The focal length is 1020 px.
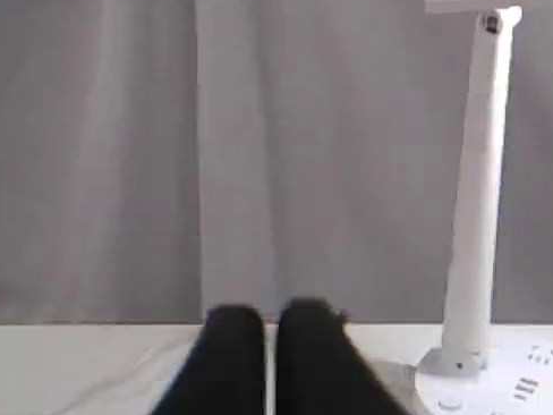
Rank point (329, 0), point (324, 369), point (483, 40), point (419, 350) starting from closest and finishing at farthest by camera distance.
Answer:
point (324, 369)
point (483, 40)
point (419, 350)
point (329, 0)

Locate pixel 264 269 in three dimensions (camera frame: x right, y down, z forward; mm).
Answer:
(-20, 103, 1716)

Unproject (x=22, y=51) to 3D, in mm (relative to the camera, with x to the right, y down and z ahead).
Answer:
(-412, -252, 1629)

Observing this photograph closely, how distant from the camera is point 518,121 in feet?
5.394

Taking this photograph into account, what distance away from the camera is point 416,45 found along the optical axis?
1566 millimetres

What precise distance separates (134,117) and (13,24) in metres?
0.244

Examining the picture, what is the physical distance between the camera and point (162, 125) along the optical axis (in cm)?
165.4

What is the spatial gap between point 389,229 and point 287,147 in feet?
0.701

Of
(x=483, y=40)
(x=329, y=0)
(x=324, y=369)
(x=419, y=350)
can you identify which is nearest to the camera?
(x=324, y=369)

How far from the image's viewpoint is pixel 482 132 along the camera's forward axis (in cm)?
69.1

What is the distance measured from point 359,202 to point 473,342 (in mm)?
895

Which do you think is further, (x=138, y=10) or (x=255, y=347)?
(x=138, y=10)

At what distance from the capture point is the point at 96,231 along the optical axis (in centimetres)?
173.5

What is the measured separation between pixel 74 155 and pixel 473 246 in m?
1.069

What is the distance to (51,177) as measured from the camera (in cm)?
170.6

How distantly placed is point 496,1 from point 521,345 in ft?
0.982

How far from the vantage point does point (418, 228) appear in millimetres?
1662

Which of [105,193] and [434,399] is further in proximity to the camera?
[105,193]

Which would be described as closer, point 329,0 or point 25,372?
point 25,372

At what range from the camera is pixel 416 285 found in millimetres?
1691

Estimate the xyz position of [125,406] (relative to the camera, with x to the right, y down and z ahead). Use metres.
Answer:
(-0.121, 0.158, 0.825)

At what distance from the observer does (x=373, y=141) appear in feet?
5.311

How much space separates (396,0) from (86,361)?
0.872 m
